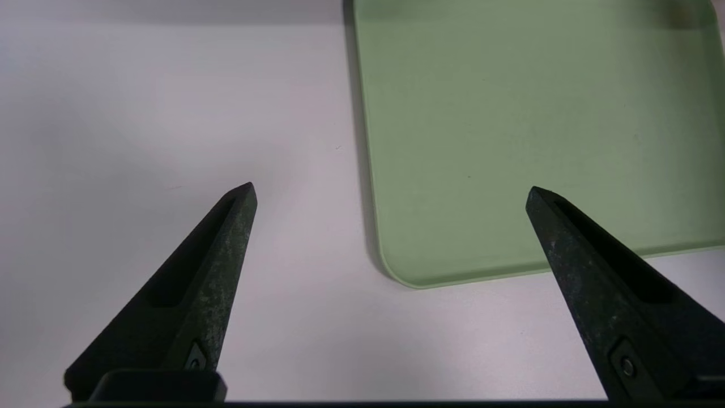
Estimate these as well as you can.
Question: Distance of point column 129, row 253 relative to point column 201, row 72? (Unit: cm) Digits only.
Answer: 14.7

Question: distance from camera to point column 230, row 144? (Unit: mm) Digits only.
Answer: 282

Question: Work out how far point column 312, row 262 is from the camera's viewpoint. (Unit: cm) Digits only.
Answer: 28.2

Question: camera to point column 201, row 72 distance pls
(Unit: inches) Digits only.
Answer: 11.2

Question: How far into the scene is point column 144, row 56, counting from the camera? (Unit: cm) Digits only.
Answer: 27.8

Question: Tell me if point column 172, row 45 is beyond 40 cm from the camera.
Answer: Nope

